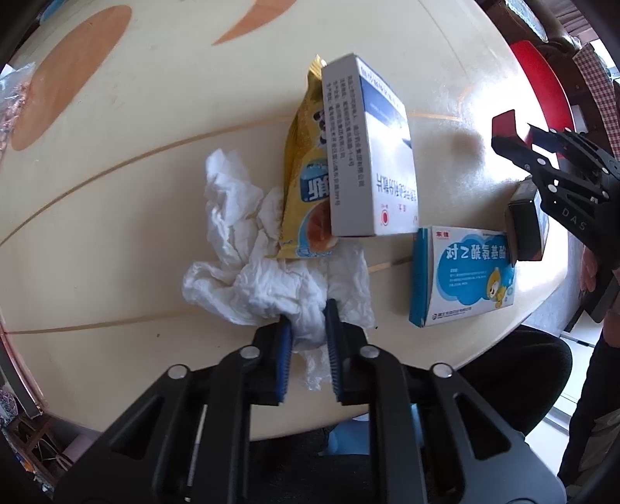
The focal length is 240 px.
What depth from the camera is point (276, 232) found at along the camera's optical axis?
111 millimetres

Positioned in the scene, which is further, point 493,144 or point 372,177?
point 493,144

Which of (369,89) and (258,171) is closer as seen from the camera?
(369,89)

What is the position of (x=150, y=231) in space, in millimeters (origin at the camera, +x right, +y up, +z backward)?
(-90, 10, -113)

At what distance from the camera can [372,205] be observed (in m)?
0.09

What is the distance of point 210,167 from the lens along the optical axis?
110 mm

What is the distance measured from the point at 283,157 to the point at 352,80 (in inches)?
2.30

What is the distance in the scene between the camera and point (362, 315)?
11.0 centimetres

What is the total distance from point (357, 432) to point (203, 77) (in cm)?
65.9

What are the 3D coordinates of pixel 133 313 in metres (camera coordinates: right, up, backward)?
(-0.108, -0.039, -0.113)

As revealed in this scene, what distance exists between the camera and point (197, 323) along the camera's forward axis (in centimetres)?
12.1

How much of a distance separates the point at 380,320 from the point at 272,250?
0.08 m

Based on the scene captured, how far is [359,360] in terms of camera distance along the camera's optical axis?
7.1cm

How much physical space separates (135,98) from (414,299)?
0.760 ft

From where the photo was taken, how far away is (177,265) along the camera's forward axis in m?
0.12

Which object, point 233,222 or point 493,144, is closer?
point 233,222

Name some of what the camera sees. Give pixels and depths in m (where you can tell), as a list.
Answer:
- cream table [116,194]: 0.107 m
- crumpled white tissue [248,287]: 0.096 m
- yellow snack wrapper [302,186]: 0.106 m
- blue medicine box [465,275]

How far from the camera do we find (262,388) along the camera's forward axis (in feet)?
0.21
